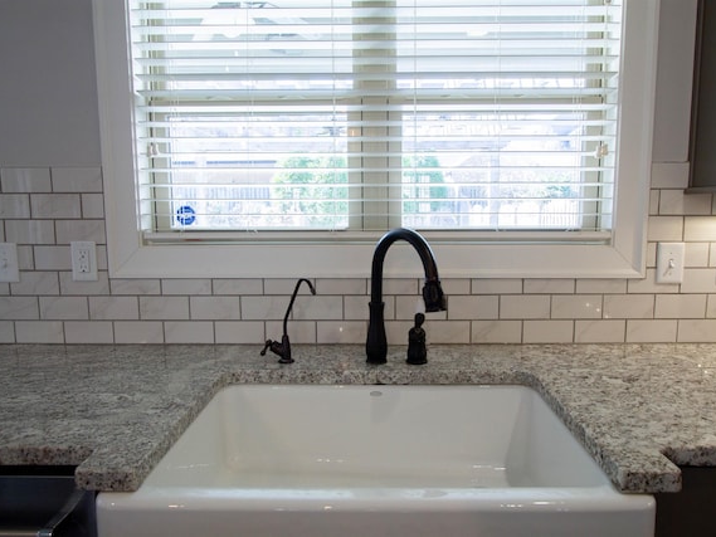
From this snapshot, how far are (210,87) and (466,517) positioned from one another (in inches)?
50.6

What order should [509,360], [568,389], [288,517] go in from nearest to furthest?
[288,517] → [568,389] → [509,360]

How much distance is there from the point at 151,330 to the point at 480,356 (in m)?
0.95

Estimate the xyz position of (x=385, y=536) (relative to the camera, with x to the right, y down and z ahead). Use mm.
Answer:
(41, 397, 712)

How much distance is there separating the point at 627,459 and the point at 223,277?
3.55 ft

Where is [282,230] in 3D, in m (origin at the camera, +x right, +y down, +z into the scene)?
(-0.23, -0.11, 1.45)

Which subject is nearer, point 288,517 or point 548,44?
point 288,517

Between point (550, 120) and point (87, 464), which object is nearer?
point (87, 464)

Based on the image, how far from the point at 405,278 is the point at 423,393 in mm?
350

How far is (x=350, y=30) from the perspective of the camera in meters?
1.36

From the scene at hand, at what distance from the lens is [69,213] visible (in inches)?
55.4

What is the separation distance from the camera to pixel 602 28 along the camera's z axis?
1.33 m

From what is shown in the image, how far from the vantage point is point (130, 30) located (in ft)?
4.45

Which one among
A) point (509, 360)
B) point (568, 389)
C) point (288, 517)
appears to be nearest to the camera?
point (288, 517)

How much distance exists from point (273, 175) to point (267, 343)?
0.50m

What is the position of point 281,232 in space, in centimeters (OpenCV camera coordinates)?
(-23, -11, 145)

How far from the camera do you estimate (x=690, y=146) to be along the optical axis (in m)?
1.31

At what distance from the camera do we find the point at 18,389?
1.10 meters

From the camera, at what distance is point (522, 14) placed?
4.40 ft

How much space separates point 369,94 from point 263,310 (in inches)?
27.1

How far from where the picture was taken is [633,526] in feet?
2.29

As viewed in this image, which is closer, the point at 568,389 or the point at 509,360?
the point at 568,389

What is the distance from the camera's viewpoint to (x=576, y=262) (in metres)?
1.37
